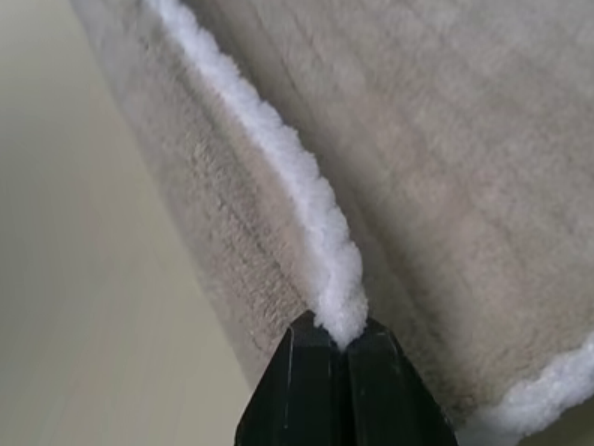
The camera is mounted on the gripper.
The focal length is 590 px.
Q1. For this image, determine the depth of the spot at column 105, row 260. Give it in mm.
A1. Looks like 223 mm.

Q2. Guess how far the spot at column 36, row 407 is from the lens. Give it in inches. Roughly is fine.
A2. Its depth is about 8 in.

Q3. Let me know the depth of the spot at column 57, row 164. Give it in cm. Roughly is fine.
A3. It's roughly 25 cm from the lens.

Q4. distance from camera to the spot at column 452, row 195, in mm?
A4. It's 156 mm away.

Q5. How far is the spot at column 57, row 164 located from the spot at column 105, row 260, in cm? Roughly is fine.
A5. Looks like 6 cm.

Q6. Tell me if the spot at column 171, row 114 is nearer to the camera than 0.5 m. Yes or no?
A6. yes

